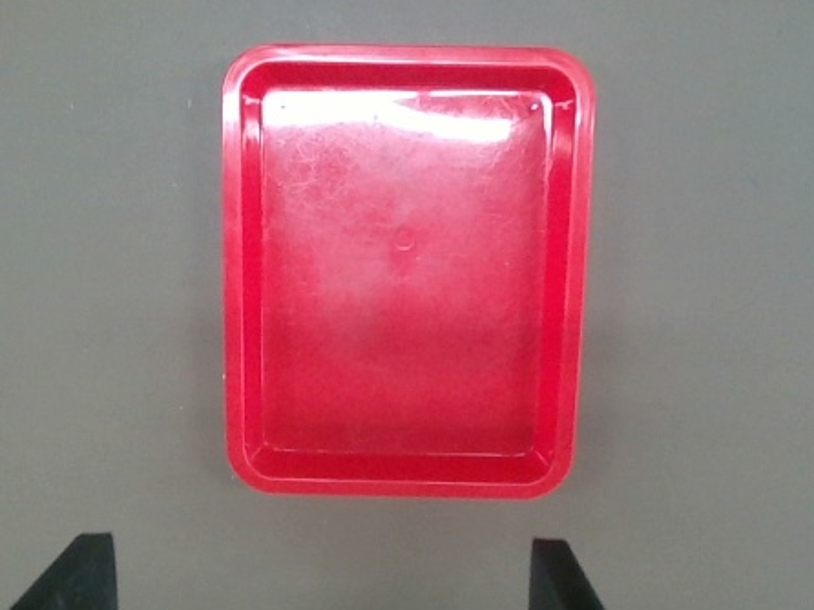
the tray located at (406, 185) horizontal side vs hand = Right.
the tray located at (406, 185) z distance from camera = 53.5 cm.
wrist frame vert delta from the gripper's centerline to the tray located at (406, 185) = 10.1 cm up.
